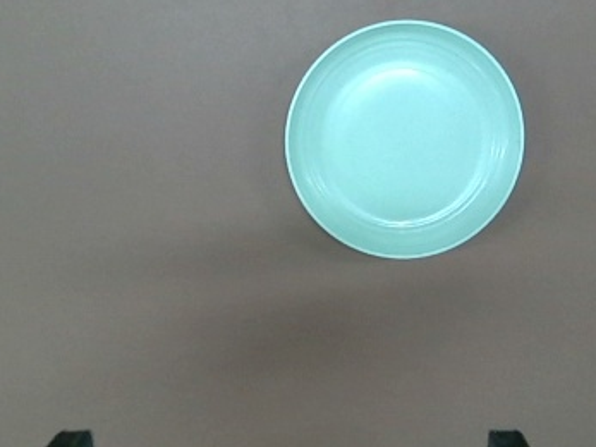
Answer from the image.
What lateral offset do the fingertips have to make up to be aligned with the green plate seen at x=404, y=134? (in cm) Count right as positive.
+6.8
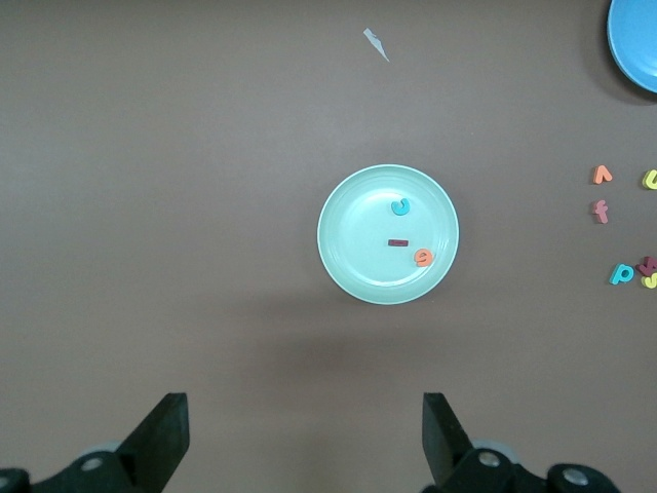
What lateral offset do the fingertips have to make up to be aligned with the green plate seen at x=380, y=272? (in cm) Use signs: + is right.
+8.1
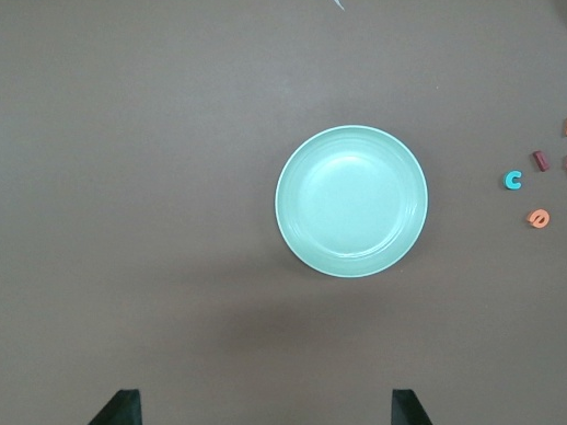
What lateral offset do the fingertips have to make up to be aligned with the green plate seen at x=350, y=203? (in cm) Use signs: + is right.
+8.5
